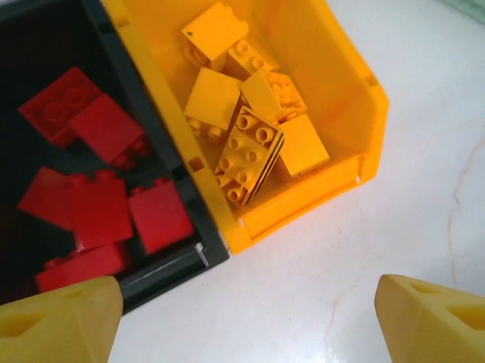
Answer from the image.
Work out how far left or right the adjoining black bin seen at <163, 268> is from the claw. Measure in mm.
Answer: 49 millimeters to the left, approximately.
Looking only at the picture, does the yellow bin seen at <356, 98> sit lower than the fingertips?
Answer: No.
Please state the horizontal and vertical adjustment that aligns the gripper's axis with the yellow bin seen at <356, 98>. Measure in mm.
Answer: Go 68 millimeters to the right and 38 millimeters up.
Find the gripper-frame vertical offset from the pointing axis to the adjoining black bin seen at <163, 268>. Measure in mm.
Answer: Go 51 millimeters down.
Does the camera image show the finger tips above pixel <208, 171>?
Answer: No.
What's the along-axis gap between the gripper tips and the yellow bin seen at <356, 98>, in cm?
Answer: Something like 12.0 centimeters.
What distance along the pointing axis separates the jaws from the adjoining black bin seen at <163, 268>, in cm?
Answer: 6.7 centimeters forward.
